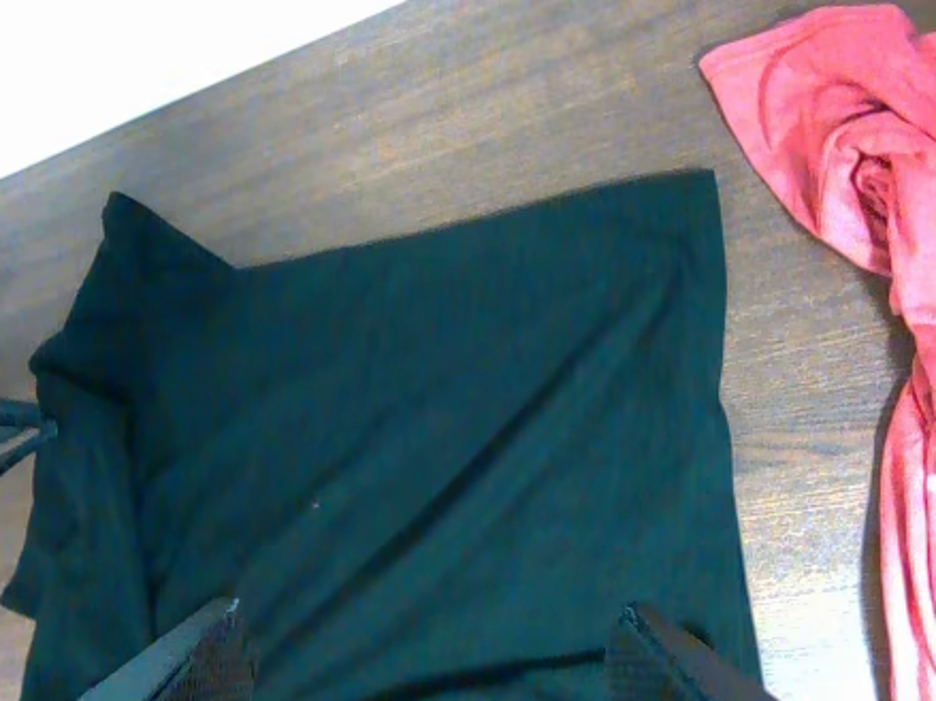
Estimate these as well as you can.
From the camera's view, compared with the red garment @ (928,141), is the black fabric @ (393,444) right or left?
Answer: left
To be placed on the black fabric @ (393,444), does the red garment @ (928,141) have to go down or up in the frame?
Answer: down
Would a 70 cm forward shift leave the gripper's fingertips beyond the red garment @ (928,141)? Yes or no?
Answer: yes
